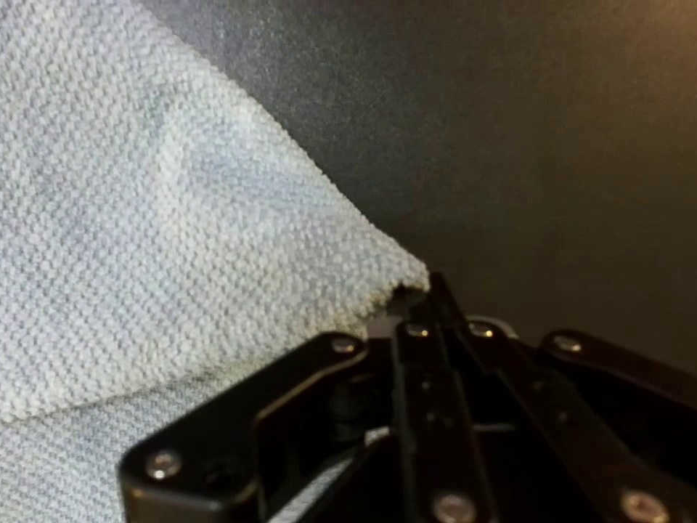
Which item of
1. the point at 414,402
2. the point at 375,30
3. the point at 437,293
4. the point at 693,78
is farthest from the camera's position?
the point at 693,78

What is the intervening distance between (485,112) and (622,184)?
0.235 ft

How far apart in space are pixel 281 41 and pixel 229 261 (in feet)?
0.338

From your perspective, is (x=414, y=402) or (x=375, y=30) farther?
(x=375, y=30)

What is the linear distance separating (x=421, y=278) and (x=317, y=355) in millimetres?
56

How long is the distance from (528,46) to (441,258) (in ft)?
0.320

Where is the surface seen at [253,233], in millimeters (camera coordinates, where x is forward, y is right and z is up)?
(169, -31, 9)

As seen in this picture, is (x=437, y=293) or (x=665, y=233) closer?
(x=437, y=293)

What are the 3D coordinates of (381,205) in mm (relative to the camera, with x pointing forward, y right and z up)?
(231, 14, 24)

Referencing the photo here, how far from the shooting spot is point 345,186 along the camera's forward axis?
0.745ft

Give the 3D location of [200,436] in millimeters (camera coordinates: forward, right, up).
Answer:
(91, -25, -30)

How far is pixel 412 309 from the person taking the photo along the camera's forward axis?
14.4 centimetres

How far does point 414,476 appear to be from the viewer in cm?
7.5

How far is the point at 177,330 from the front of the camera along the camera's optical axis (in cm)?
16.5

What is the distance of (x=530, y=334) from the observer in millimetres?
247

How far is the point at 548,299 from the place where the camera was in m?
0.246

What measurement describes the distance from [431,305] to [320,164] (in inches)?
3.95

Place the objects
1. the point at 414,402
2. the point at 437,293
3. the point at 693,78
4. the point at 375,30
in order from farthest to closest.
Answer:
the point at 693,78 → the point at 375,30 → the point at 437,293 → the point at 414,402

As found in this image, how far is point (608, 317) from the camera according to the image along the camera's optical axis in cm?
25.1

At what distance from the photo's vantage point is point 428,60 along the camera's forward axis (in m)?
0.227

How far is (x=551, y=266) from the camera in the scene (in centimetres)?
24.5

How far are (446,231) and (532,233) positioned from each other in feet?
0.129
